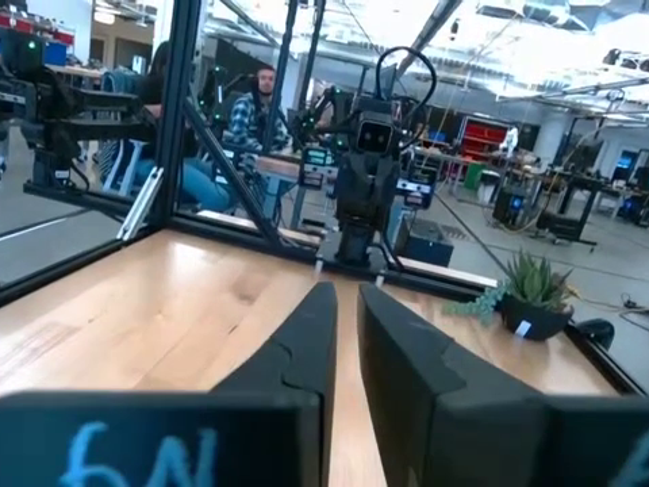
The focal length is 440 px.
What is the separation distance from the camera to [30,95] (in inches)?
26.15

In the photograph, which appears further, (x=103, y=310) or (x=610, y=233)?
(x=610, y=233)

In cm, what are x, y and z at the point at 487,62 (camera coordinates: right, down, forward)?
(169.8, -189.0, 465.4)

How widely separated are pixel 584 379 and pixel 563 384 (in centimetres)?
5.0

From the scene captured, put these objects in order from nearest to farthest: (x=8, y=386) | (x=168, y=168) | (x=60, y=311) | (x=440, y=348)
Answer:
(x=440, y=348) < (x=8, y=386) < (x=60, y=311) < (x=168, y=168)

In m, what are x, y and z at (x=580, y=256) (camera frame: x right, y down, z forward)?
(2.533, 0.127, 4.455)

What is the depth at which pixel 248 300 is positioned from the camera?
59.0 centimetres

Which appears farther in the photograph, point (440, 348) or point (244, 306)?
point (244, 306)

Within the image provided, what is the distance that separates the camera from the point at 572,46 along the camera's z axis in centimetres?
451.8

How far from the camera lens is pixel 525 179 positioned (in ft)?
15.91

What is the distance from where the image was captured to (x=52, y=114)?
756mm

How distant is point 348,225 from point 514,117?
4734 mm

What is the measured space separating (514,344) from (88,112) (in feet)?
2.81

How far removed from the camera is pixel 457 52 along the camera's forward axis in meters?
4.65

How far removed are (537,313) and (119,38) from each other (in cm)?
466.8

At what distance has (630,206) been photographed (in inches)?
193.65

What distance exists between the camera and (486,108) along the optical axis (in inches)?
190.05

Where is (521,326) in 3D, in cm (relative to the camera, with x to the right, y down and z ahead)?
(29.0, 12.3, 66.3)

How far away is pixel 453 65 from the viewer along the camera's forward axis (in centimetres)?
470.4

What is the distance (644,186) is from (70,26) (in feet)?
19.09

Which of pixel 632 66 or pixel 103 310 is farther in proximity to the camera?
pixel 632 66

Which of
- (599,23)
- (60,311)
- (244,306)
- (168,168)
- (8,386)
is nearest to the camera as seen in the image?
(8,386)

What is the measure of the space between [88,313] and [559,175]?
5198 millimetres
